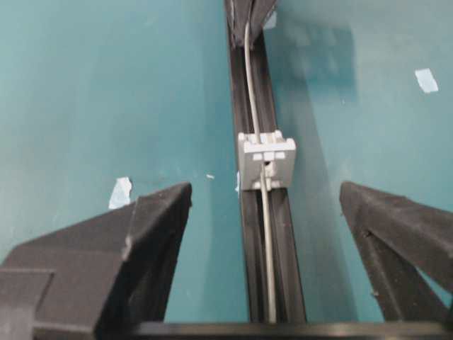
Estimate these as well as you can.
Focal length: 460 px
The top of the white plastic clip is 6.4cm above the table.
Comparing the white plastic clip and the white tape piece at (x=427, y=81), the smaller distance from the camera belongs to the white plastic clip.
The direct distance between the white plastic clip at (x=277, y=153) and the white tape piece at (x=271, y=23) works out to 16.6cm.
